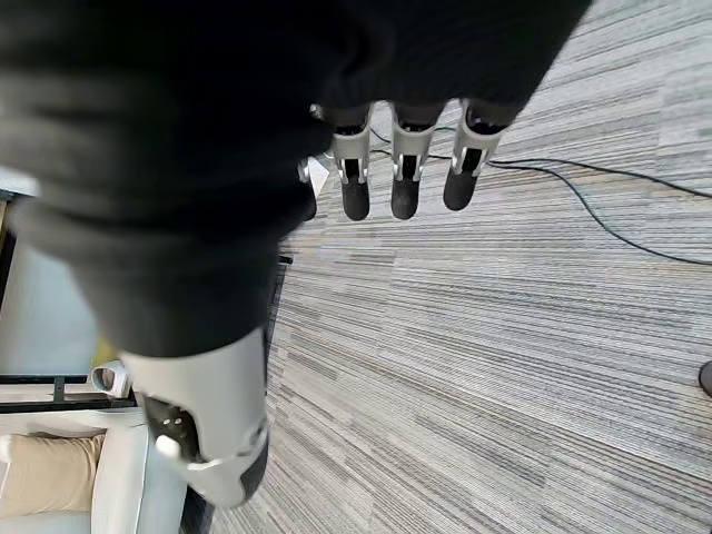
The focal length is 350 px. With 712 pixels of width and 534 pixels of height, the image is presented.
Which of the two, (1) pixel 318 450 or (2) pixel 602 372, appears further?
(1) pixel 318 450

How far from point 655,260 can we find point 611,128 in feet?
0.81

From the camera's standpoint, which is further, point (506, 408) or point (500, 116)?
point (506, 408)

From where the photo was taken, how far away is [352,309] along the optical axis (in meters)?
1.04

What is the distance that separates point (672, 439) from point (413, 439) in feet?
1.51

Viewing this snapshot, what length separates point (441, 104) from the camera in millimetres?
78

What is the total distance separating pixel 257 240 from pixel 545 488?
733 mm

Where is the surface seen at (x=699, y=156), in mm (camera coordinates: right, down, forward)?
(533, -186, 507)

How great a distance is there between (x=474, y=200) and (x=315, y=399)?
2.447ft

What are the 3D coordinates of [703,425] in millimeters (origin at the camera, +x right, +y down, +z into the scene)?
(490, 194, 457)

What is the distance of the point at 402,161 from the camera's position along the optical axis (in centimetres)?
14.3

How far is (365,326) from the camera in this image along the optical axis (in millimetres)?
988

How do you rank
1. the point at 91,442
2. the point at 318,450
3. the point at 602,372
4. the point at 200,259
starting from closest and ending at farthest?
the point at 200,259 < the point at 602,372 < the point at 318,450 < the point at 91,442

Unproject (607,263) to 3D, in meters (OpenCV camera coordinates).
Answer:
(0.447, -0.031, 0.579)

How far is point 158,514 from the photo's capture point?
1293 millimetres

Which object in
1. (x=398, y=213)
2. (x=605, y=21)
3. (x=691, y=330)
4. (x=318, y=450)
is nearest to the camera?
(x=398, y=213)

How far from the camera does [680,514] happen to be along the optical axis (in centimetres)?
45.4

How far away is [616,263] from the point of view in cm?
57.1

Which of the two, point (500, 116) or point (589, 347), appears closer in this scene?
point (500, 116)

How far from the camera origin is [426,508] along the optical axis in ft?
2.44

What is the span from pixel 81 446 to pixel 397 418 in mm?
1462

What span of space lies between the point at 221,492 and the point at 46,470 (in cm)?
193.1

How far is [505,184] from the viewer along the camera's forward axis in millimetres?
743
